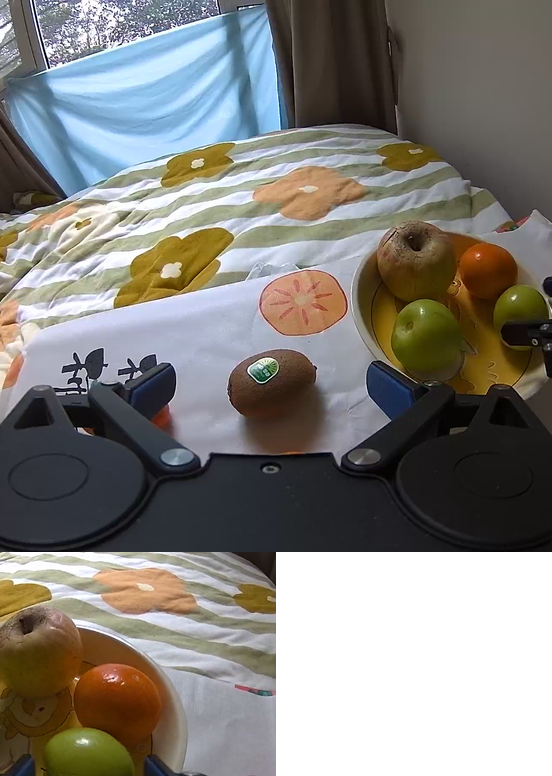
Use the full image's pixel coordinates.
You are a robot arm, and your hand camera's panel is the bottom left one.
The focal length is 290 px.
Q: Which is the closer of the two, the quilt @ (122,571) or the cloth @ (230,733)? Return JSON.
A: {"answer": "cloth"}
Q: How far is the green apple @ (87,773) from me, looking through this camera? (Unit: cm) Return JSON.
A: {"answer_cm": 11.7}
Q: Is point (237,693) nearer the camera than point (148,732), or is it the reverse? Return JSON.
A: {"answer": "point (148,732)"}
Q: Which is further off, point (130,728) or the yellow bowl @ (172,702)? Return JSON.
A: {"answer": "yellow bowl @ (172,702)"}
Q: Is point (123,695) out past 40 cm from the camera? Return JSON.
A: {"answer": false}
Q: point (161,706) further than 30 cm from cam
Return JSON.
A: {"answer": false}
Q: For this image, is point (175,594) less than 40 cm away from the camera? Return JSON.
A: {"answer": false}
